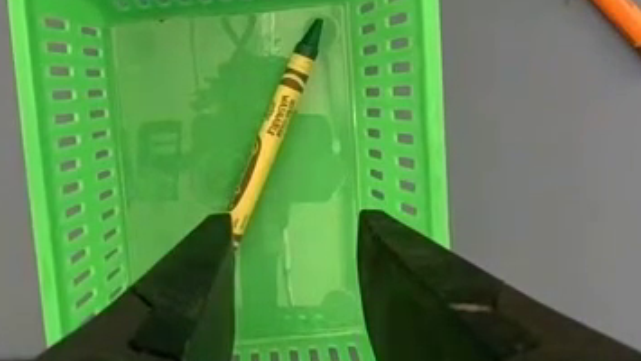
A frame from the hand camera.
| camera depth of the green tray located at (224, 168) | 0.21 m |
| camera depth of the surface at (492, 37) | 0.22 m |
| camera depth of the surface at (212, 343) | 0.08 m |
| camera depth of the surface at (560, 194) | 0.23 m |
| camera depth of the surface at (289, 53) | 0.21 m |
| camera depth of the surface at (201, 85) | 0.21 m |
